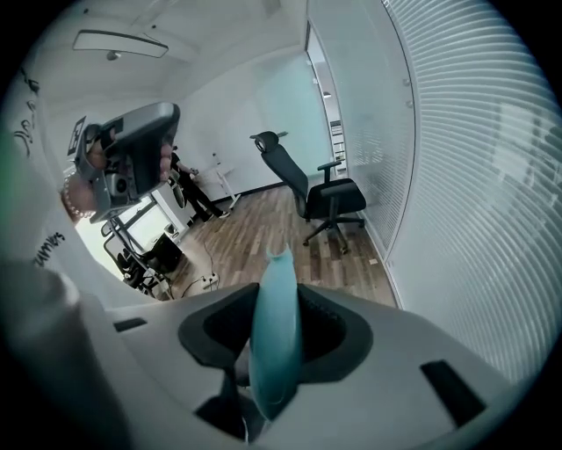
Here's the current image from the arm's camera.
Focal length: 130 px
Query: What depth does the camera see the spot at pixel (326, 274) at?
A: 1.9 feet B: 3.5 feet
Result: B: 3.5 feet
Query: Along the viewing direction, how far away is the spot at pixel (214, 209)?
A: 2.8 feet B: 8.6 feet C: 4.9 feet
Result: B: 8.6 feet
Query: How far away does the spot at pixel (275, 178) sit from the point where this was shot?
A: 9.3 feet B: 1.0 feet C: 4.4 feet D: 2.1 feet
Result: A: 9.3 feet
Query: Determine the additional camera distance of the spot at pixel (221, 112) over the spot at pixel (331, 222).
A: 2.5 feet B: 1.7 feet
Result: A: 2.5 feet
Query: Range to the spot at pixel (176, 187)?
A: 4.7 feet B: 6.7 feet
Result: B: 6.7 feet
